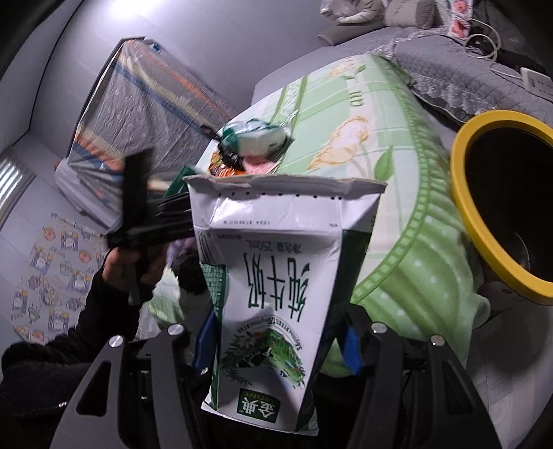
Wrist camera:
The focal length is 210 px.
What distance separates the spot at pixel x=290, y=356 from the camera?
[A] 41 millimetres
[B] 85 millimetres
B

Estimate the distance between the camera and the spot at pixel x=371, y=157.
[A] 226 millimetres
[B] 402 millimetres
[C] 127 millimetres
A

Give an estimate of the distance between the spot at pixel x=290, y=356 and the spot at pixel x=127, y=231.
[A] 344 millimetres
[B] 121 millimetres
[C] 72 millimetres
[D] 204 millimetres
D

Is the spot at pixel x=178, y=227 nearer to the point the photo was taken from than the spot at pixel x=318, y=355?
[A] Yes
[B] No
B

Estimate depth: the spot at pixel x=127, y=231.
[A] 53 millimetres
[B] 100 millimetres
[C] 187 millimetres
C

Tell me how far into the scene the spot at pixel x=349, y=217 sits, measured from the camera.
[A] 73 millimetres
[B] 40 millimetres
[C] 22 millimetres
A

